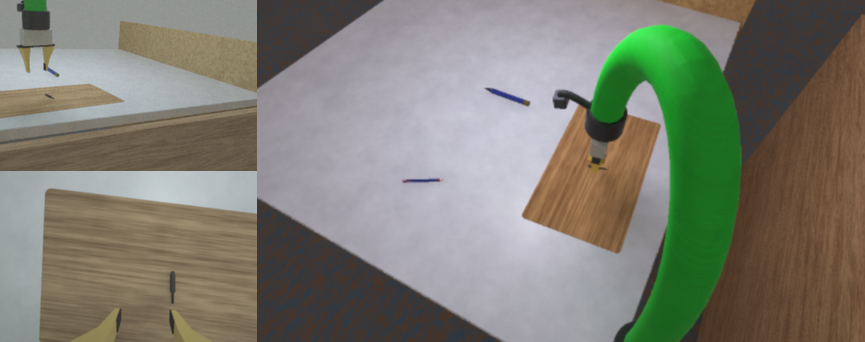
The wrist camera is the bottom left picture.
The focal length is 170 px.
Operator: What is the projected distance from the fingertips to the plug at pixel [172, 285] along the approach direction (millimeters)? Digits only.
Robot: 78
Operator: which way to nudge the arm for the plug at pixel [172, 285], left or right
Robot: right
